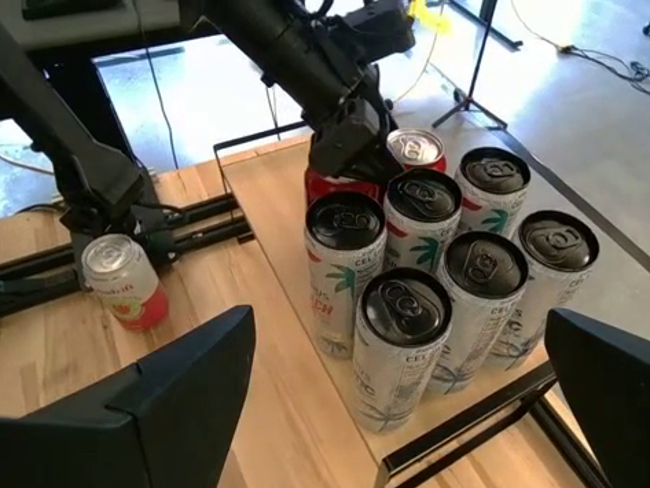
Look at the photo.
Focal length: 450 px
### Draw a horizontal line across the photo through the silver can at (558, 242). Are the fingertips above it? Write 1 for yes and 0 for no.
0.

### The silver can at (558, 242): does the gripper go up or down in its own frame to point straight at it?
The gripper should go down.

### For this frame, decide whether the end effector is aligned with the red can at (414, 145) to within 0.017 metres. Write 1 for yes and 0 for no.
0

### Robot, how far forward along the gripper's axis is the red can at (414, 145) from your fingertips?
32.1 centimetres more.

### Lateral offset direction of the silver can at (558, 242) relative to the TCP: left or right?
Hmm, right.

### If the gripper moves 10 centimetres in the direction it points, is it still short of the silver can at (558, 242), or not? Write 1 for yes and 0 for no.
1

